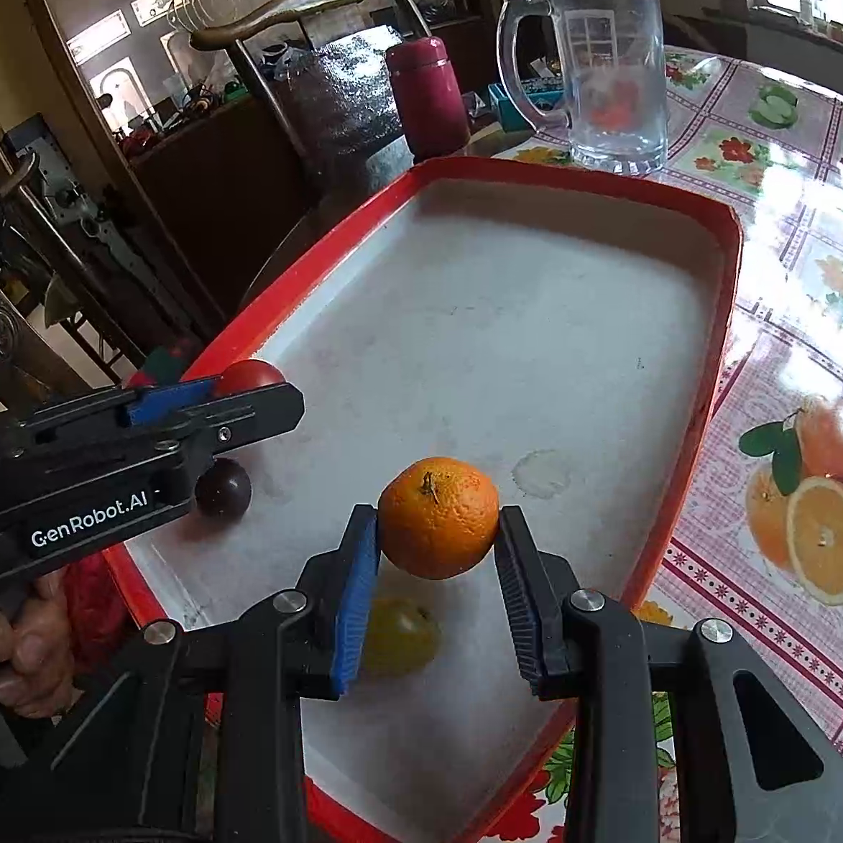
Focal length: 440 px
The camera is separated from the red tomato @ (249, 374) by 16.4 centimeters.
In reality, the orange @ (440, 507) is 3.1 centimeters wide.
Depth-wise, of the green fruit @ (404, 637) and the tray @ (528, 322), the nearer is the green fruit.
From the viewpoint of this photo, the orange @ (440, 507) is 10.7 centimeters away.
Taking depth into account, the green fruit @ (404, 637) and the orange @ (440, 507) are 4.0 centimeters apart.
